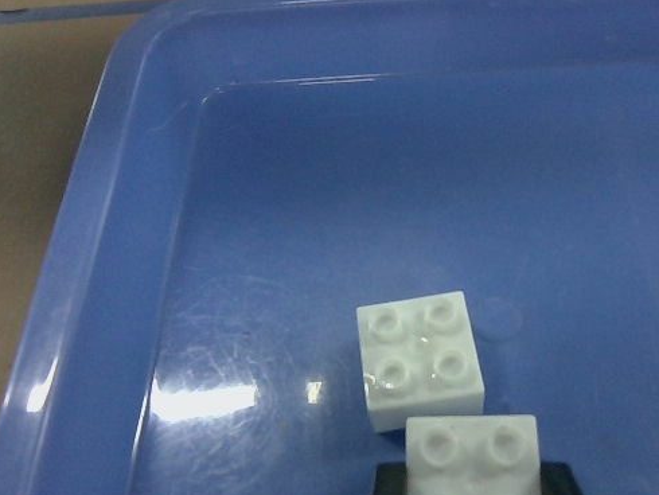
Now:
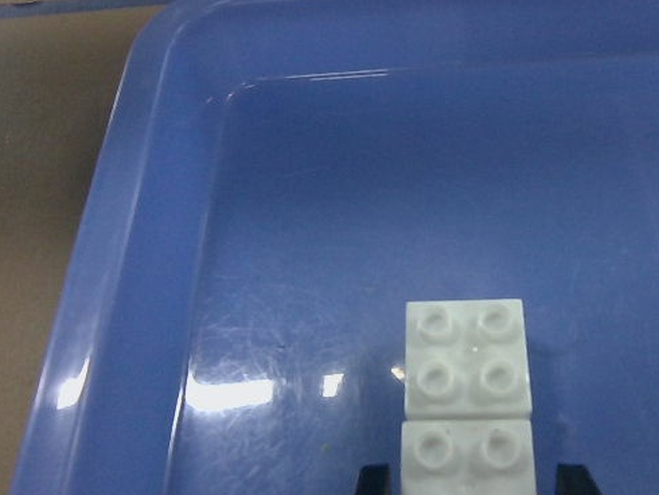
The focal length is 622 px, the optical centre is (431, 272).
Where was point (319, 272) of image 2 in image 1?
[284, 265]
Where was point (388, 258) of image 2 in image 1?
[349, 252]
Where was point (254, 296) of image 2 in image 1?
[222, 287]
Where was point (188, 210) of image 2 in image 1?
[162, 206]
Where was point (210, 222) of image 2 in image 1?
[182, 218]
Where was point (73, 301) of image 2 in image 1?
[48, 288]
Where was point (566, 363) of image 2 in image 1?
[512, 349]
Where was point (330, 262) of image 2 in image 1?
[294, 256]
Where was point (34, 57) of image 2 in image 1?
[19, 61]
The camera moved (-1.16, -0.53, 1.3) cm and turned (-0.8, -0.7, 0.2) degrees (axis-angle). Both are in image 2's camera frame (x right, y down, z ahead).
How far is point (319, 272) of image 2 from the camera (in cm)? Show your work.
Match in image 1: (284, 265)
Lens distortion: small
Without the rotation = (284, 265) rotated by (0.8, 0.7, -0.2) degrees = (292, 257)
Disparity in x = 292 - 319 = -27 px
Pixels from centre = 292 - 431 = -139 px
Depth = (focal length · move right - pixels from centre · move ahead) / disparity = (622 · (-1.16) - (-139) · 1.3) / (-27) = (-721.52 - (-180.7)) / (-27) = -540.82 / (-27) = 20.0 cm
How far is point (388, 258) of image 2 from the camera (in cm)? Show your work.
Match in image 1: (349, 252)
Lens distortion: small
Without the rotation = (349, 252) rotated by (0.8, 0.7, -0.2) degrees = (357, 244)
Disparity in x = 357 - 388 = -31 px
Pixels from centre = 357 - 431 = -74 px
Depth = (focal length · move right - pixels from centre · move ahead) / disparity = (622 · (-1.16) - (-74) · 1.3) / (-31) = (-721.52 - (-96.2)) / (-31) = -625.32 / (-31) = 20.2 cm
